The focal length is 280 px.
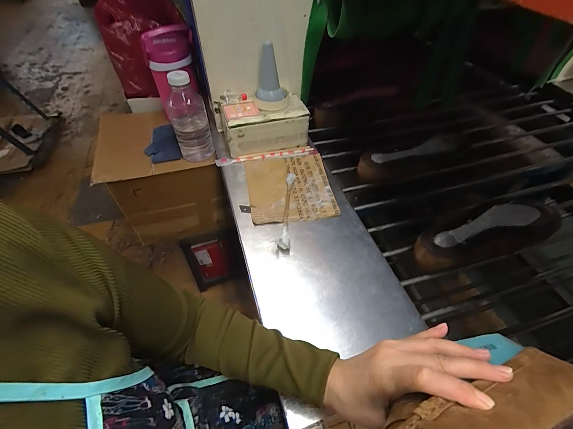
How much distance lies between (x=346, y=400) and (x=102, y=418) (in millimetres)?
192

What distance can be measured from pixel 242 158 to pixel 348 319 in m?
0.428

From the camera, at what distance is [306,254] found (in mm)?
504

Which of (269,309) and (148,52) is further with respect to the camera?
(148,52)

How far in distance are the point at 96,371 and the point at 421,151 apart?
712mm

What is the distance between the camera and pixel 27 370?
15.1 cm

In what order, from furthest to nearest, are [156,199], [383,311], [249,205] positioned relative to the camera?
[156,199] → [249,205] → [383,311]

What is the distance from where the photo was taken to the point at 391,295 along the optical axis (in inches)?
18.09

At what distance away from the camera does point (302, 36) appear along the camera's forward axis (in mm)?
649

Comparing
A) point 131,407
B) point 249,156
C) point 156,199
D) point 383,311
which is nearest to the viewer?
point 131,407

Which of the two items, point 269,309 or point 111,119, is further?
point 111,119

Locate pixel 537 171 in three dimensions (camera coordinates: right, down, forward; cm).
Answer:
(90.7, -15.4, 101.9)

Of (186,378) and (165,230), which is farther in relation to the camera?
(165,230)

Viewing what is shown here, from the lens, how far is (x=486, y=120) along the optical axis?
86.8cm

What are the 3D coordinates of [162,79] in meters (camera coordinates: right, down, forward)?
(-0.354, -0.384, 0.806)

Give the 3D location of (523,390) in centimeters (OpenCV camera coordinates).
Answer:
(17.4, 12.9, 20.7)

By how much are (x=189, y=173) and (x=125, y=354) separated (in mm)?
630

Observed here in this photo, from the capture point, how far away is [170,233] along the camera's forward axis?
95.5cm

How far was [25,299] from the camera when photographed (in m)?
0.151

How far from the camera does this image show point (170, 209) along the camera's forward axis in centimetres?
86.6

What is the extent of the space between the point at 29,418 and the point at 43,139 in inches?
96.72

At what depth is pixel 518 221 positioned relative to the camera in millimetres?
529

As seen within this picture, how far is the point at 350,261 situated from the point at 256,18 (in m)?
0.531
